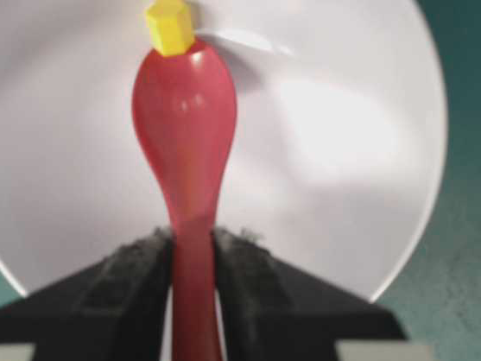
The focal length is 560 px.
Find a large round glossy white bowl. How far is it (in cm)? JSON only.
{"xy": [334, 172], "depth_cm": 21.0}
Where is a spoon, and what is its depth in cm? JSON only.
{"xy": [180, 123], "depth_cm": 17.9}
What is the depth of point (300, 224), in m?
0.215
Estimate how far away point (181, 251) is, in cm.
16.0
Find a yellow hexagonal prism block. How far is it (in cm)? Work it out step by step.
Pixel: (168, 16)
Opposite edges: (149, 30), (191, 23)
Size in the image = sqrt((191 - 149)^2 + (30 - 23)^2) = 43 px
Physical size ≈ 1.4 cm
Depth = focal length * physical size / size in the image = 560 * 1.4 / 43 = 18.2 cm
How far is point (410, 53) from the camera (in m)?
0.162
